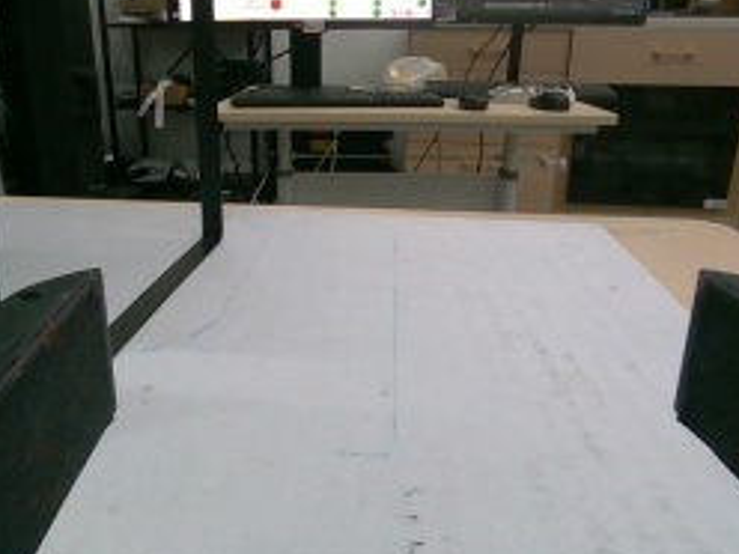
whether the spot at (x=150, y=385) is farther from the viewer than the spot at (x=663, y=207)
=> No.
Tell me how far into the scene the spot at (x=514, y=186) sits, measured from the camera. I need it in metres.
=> 1.64 m.
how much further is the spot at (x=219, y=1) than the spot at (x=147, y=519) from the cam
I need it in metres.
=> 1.28 m.
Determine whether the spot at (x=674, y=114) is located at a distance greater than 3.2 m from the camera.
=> No.
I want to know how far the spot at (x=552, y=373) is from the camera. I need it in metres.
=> 0.23 m.
